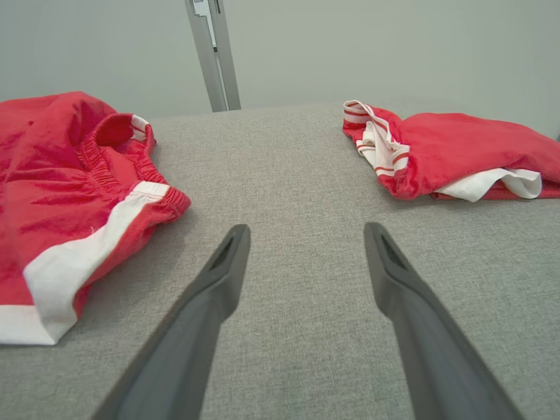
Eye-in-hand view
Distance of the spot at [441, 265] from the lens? About 19.5 cm.
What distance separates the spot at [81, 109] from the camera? About 28.9 cm.
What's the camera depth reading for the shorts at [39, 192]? About 21.6 cm.
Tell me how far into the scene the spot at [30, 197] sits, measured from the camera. About 20.9 cm.
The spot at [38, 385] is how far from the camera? About 16.0 cm.
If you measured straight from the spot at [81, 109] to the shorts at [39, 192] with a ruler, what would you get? About 11.5 cm.
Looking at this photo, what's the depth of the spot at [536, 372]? About 14.7 cm.
